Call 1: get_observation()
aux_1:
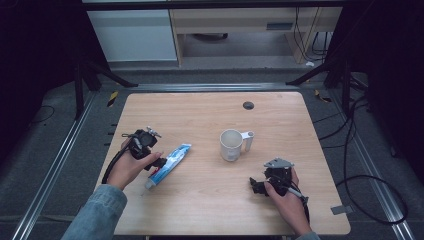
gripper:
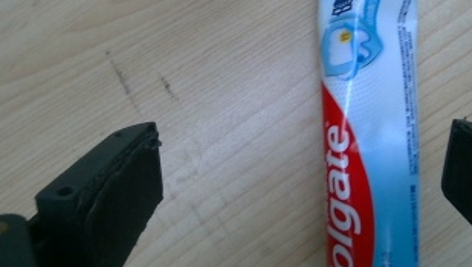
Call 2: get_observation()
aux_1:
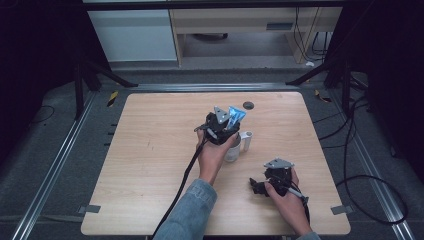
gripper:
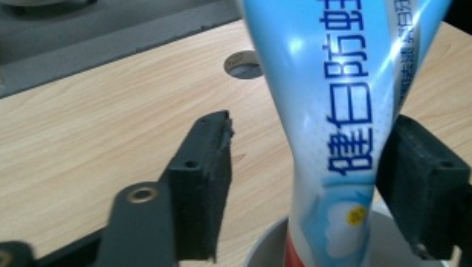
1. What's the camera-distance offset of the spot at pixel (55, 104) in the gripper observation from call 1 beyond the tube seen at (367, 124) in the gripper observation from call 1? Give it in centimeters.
6.7 cm
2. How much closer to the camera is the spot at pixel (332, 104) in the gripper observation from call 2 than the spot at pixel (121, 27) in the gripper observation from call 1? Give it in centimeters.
12.5 cm
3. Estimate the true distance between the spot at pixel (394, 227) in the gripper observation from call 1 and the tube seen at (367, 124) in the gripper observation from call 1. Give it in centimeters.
4.4 cm
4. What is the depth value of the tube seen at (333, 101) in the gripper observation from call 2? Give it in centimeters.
7.2 cm
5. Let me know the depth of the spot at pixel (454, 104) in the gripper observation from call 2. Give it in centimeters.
28.9 cm
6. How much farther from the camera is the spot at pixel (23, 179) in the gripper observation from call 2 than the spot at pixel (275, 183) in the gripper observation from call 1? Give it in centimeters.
10.3 cm
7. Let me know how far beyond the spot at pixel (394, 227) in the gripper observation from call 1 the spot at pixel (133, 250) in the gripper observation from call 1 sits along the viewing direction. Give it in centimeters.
5.2 cm
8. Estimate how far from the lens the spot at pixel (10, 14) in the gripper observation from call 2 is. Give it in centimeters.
179.1 cm
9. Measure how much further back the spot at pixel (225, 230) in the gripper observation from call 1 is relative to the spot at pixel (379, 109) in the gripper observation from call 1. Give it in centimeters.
4.1 cm
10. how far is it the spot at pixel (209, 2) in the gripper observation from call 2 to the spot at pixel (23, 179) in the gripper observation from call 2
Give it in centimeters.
165.0 cm
